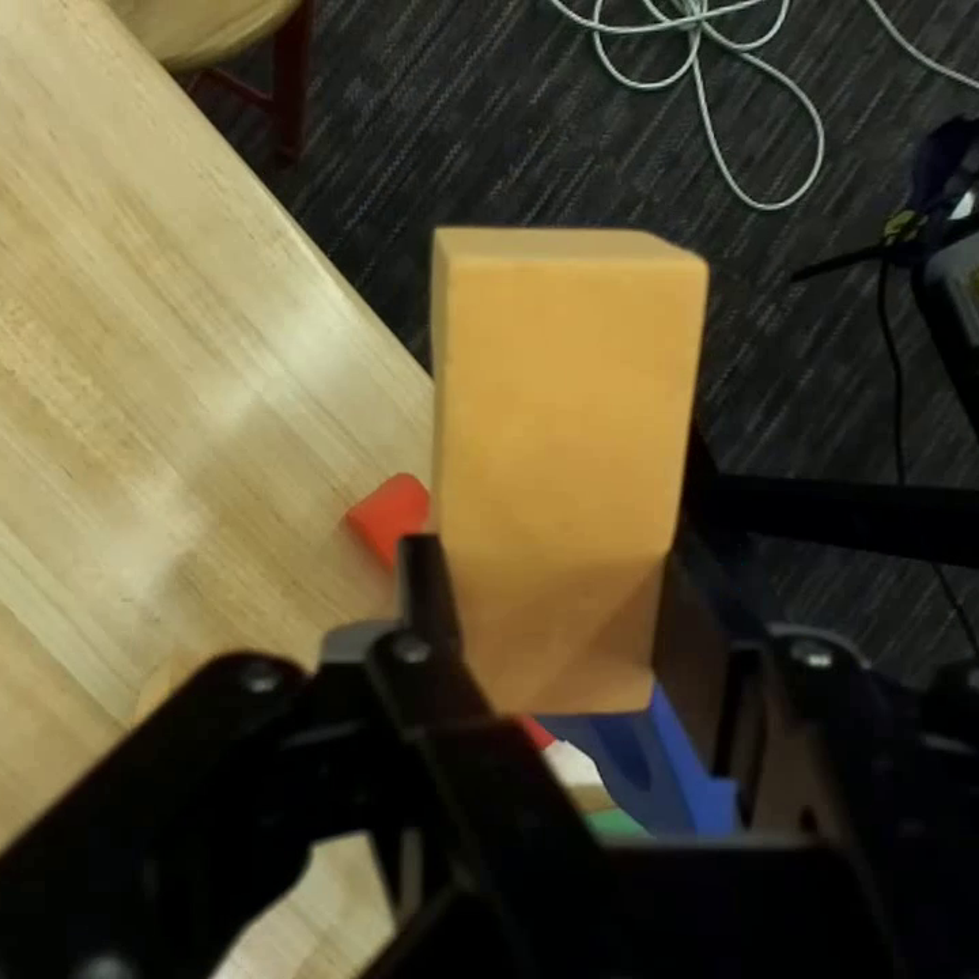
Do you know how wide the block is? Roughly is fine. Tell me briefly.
Maybe 40 mm.
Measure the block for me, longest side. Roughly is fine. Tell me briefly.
About 82 mm, I think.
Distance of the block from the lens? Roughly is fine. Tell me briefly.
158 mm or so.
